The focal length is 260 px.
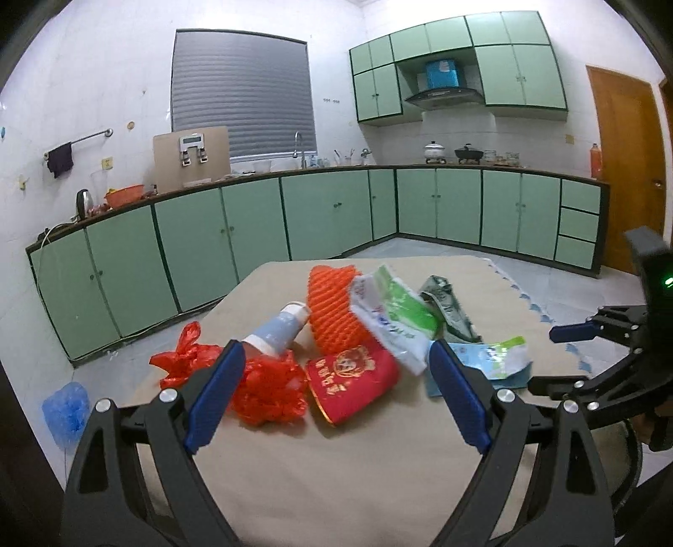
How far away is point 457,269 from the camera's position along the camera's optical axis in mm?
493

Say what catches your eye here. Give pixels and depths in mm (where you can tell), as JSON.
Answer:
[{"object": "beige table", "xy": [337, 471], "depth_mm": 160}, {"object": "green-and-white bag", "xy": [396, 316]}, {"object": "orange foam net", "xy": [335, 309]}, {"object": "crumpled red plastic bag", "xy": [269, 387], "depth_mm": 205}, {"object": "blue-and-white tube", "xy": [280, 330], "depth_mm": 269}, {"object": "red paper cup", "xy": [351, 381], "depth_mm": 215}]

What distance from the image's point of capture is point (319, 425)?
206 mm

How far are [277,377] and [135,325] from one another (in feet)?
4.908

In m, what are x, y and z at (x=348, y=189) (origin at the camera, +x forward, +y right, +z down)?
(2.086, 0.087, -0.723)

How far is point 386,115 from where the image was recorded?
237.9 centimetres

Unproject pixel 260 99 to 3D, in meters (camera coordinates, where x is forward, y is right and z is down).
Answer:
(1.847, -0.691, -1.584)

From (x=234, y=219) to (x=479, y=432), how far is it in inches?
64.75

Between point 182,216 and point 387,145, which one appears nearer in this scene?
point 182,216

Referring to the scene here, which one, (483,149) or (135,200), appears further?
(483,149)

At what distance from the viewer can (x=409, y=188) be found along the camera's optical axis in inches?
95.30

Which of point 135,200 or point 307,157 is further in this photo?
point 307,157

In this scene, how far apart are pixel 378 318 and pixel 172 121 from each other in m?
2.122

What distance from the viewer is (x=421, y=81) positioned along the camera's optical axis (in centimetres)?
224.9

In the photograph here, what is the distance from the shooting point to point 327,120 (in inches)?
94.07

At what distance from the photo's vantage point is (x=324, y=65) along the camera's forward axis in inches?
85.60

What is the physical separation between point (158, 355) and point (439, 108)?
3128 mm

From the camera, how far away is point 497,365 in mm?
217
